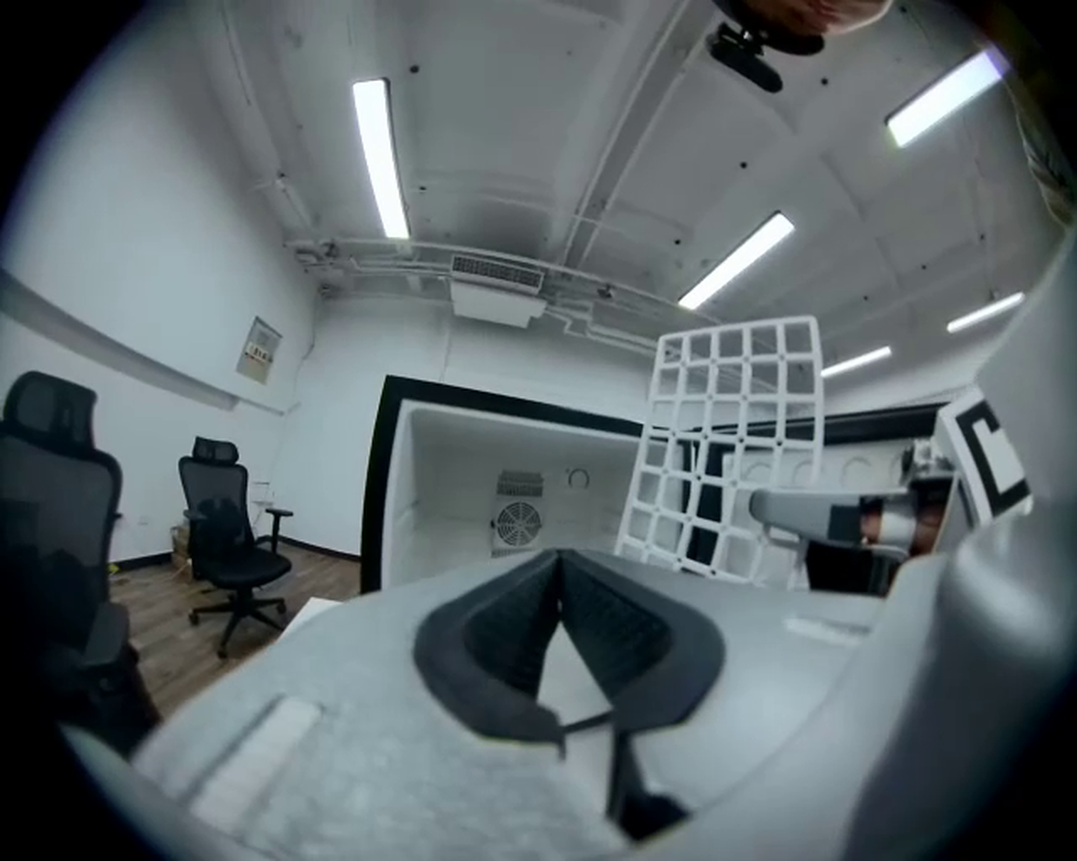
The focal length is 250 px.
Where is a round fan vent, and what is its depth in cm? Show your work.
Location: (517, 522)
Edge pixels: (497, 523), (541, 523)
Size in the image = 541 - 497 = 44 px
Real size: about 8.2 cm
Distance = focal length * real size / size in the image = 250 * 8.2 / 44 = 46.6 cm
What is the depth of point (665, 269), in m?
2.52
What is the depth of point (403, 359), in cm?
261.4
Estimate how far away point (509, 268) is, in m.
2.12
